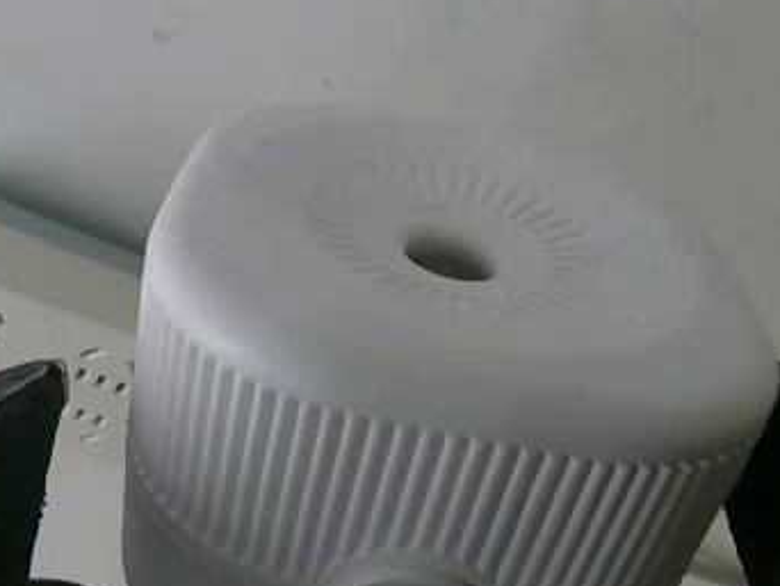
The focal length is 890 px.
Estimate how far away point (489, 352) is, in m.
0.069
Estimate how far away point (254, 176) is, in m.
0.088
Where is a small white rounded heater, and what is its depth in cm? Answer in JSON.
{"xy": [452, 404], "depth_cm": 6.6}
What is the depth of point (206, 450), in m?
0.073
